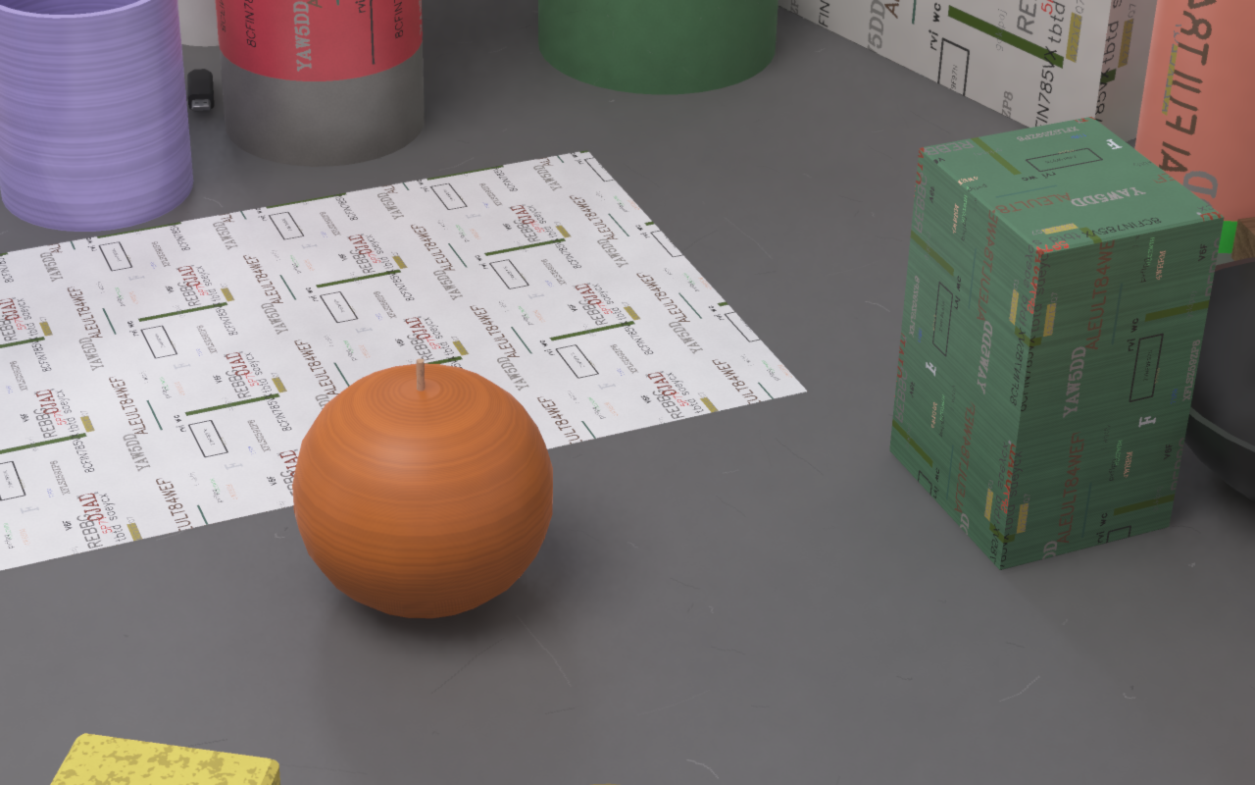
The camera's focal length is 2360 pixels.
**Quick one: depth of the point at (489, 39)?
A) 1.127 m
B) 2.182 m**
A

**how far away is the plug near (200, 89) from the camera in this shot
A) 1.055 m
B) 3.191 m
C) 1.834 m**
A

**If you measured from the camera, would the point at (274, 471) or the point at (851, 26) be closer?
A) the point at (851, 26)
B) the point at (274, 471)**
B

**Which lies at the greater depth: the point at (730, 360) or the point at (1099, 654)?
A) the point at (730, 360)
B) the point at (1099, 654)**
A

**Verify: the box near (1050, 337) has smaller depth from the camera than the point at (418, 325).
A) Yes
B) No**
A

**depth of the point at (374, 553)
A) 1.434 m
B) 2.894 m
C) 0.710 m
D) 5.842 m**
C

